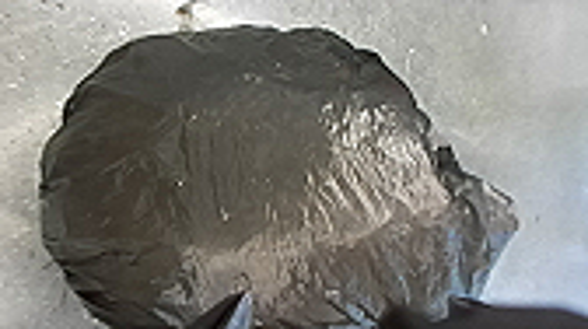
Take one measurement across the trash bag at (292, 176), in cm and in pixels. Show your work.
Physical size ≈ 28.6 cm
Endpoints: (43, 176), (474, 176)
Apparent size = 474 - 43 = 431 px
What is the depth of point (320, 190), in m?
0.19
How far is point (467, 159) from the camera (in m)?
0.74
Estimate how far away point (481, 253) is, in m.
0.23
